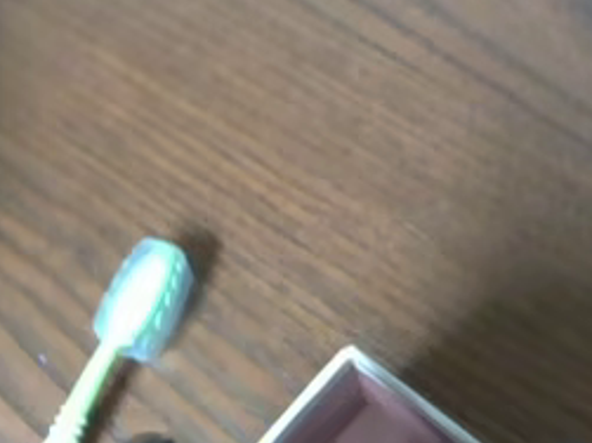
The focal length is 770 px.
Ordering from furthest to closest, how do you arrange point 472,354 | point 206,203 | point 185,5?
point 185,5, point 206,203, point 472,354

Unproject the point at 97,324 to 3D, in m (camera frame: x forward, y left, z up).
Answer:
(0.244, 0.061, -0.032)

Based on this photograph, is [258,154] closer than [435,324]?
No

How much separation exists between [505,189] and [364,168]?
0.050m

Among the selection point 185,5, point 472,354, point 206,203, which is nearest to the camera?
point 472,354

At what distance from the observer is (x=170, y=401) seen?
0.821 feet

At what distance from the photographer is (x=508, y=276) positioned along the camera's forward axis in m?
0.250

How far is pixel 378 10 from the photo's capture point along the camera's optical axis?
0.293 m

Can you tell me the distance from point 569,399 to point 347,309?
0.249 ft

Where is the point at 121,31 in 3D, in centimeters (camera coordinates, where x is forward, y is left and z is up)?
(30.3, 6.7, 7.4)

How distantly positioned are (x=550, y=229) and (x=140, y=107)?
0.155 metres

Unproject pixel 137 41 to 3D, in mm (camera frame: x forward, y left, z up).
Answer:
(301, 60, 70)

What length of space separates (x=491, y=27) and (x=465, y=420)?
14.5cm

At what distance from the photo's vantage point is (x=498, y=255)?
25.3 centimetres

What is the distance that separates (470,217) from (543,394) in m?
0.063

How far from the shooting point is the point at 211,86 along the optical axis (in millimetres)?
290

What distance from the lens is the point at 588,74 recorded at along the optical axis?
10.72 inches

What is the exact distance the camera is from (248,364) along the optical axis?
9.89 inches

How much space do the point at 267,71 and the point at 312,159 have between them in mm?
41

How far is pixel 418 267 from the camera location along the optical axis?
255mm

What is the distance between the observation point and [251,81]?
28.9 centimetres

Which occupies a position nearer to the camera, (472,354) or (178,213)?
(472,354)

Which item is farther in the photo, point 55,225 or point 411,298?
point 55,225
